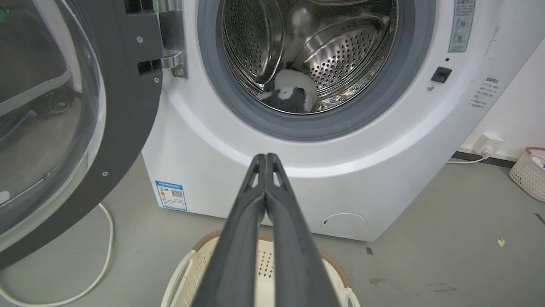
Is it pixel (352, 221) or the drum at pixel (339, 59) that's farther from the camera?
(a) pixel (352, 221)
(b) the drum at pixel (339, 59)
(b)
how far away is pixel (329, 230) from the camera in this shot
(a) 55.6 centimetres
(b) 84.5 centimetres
(a)
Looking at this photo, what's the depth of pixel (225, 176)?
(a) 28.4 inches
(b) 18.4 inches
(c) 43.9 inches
(b)
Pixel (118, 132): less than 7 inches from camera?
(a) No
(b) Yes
(a)
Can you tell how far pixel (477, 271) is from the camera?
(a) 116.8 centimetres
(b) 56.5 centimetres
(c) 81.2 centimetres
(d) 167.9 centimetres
(b)
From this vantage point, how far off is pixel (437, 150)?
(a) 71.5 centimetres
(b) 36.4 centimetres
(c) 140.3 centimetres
(b)
